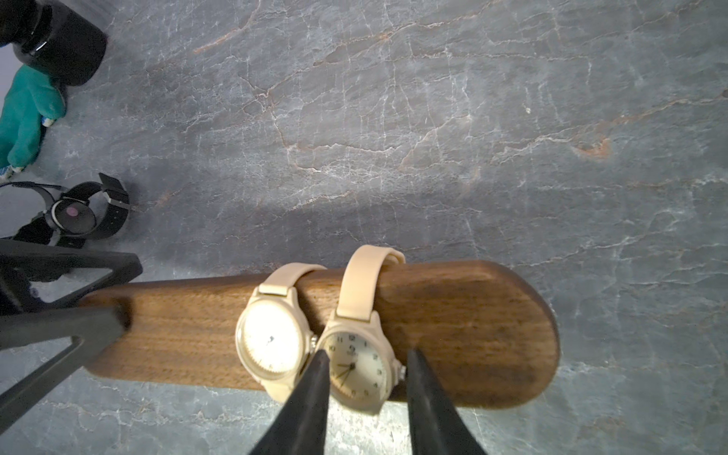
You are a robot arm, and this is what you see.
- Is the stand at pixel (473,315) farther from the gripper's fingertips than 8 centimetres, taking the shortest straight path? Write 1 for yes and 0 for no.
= 0
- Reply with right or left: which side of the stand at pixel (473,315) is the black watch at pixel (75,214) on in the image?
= left
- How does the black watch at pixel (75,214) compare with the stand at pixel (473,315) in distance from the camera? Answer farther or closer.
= farther
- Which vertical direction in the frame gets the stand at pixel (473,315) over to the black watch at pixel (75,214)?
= up
